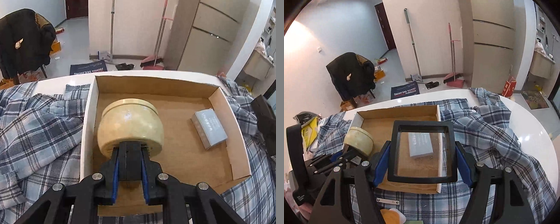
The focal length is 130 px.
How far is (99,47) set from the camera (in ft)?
4.637

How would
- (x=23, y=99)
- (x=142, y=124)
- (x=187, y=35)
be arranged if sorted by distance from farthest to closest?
(x=187, y=35) → (x=23, y=99) → (x=142, y=124)

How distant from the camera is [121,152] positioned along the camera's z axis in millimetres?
102

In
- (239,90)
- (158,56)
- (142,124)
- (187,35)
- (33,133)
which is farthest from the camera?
(158,56)

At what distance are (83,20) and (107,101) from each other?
3.787 m

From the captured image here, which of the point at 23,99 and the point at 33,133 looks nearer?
the point at 33,133

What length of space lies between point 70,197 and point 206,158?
0.646 feet

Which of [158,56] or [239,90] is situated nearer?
[239,90]

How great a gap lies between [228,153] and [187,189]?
7.32 inches

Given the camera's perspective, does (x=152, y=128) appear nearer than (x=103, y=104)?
Yes

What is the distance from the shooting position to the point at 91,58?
60.06 inches

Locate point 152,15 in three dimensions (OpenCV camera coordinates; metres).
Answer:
(0.167, -1.034, 1.128)

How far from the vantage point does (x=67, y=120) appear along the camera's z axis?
17.7 centimetres

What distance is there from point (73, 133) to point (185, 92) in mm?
205

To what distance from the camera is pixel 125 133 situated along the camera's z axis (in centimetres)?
11.0

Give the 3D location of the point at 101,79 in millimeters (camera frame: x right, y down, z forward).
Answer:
(-56, -51, 191)

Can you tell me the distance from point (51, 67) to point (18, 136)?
1666mm

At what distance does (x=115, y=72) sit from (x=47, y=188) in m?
0.251

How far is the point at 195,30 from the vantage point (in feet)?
2.925

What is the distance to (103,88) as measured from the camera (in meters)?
0.207

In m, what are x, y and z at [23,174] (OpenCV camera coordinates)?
(-0.156, 0.084, 0.112)

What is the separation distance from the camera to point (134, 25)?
1.215 metres

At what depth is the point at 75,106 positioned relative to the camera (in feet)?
0.640
